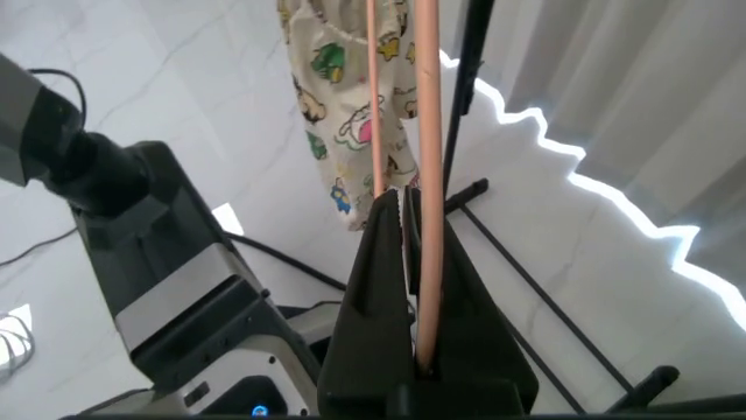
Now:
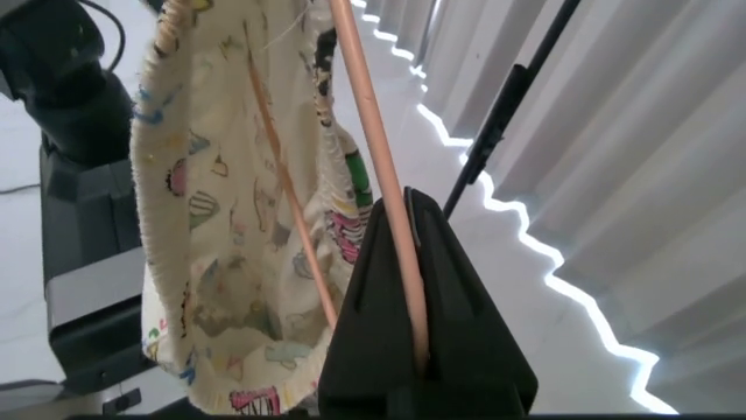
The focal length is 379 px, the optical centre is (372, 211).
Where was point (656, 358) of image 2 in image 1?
[697, 229]
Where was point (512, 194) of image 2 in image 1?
[524, 102]
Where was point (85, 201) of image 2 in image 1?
[120, 245]
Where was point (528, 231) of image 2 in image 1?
[547, 135]
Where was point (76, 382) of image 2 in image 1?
[161, 385]
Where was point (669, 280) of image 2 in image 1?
[695, 153]
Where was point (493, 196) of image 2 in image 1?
[506, 110]
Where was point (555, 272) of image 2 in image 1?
[577, 169]
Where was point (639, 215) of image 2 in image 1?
[653, 94]
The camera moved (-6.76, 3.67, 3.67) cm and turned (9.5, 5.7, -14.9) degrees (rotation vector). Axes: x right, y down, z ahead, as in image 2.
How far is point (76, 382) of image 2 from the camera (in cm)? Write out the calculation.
Match in image 1: (161, 385)
Lens distortion: small
With the camera's turn undone = (161, 385) rotated by (-9.5, -5.7, 14.9) degrees = (33, 406)
Parallax in x = 33 - 76 = -43 px
Pixels from centre = 33 - 372 = -339 px
Depth = (focal length * move right - pixels from centre * move ahead) / parallax = (379 * (-6.76) - (-339) * 3.67) / (-43) = (-2562.04 - (-1244.13)) / (-43) = -1317.91 / (-43) = 30.6 cm
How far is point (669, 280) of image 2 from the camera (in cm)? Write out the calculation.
Match in image 1: (695, 153)
Lens distortion: small
With the camera's turn undone = (695, 153) rotated by (-9.5, -5.7, 14.9) degrees = (633, 292)
Parallax in x = 633 - 669 = -36 px
Pixels from centre = 633 - 372 = 261 px
Depth = (focal length * move right - pixels from centre * move ahead) / parallax = (379 * (-6.76) - 261 * 3.67) / (-36) = (-2562.04 - 957.87) / (-36) = -3519.91 / (-36) = 97.8 cm
